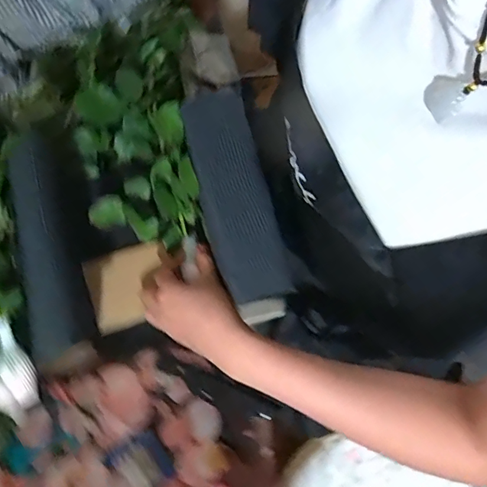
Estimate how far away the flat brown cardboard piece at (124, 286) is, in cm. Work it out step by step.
Edge pixels: (82, 267), (162, 246)
True span ≈ 9.5 cm
Apparent span = √((162 - 82)² + (267 - 246)²) = 83 px
Focal length ≈ 450 px
Distance = focal length · true span / apparent span = 450 · 9.5 / 83 = 51.5 cm
